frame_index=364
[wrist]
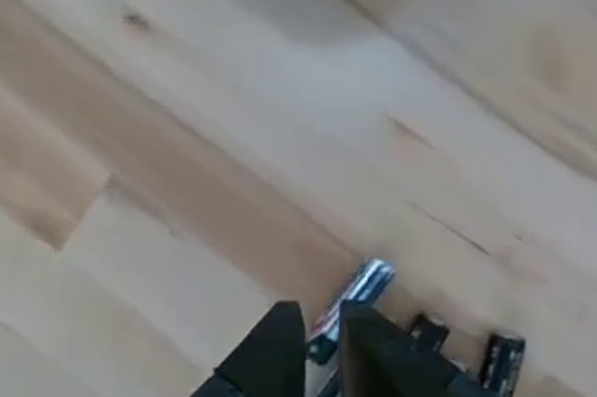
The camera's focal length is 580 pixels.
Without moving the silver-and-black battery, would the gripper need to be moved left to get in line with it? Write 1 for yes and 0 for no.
0
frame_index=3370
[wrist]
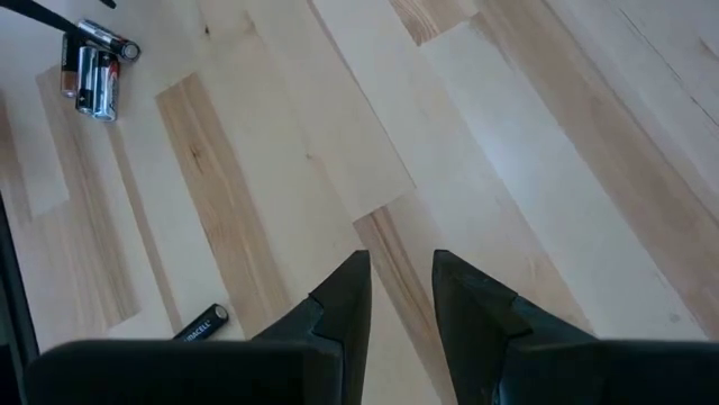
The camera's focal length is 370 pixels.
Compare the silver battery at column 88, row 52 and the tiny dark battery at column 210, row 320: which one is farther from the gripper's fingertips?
The silver battery.
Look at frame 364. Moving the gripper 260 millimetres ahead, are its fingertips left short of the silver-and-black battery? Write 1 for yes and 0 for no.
0
